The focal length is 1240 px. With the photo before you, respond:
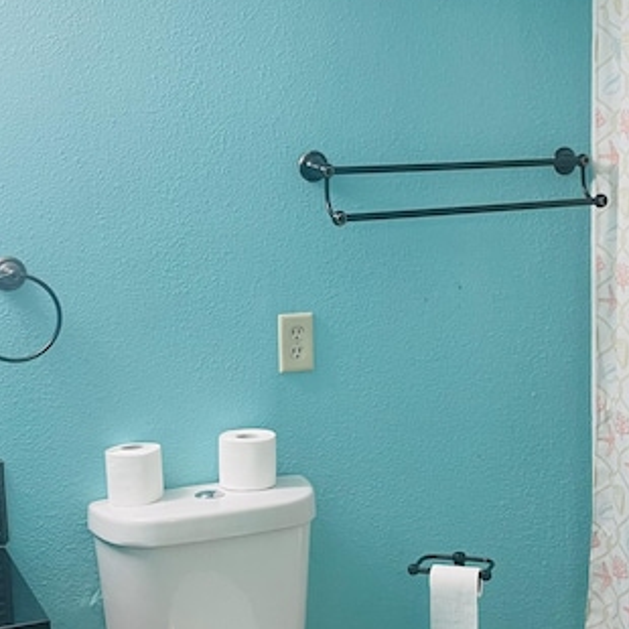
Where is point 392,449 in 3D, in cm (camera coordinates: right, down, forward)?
(16, 28, 260)

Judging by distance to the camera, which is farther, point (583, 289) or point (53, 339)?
point (583, 289)

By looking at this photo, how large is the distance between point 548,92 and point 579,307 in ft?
1.56

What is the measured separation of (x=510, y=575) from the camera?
2737 millimetres

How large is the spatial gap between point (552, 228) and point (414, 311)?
374mm

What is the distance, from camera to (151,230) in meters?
2.38

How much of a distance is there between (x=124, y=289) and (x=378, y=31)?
0.73m

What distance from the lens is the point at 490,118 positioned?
8.59 ft

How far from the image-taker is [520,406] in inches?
107

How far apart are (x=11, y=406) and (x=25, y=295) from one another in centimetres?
21

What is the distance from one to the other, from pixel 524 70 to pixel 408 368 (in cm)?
68

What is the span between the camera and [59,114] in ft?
7.53

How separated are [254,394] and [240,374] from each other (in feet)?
0.17

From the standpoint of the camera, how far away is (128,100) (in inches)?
92.1

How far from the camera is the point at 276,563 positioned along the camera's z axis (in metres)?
2.33

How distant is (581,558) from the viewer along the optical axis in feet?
9.18

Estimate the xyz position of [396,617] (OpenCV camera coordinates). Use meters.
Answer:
(0.18, 0.65, 2.64)

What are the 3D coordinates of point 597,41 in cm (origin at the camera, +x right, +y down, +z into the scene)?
(62, -59, 269)

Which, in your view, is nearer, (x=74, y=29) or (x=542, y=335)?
(x=74, y=29)

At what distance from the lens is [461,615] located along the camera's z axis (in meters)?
2.47
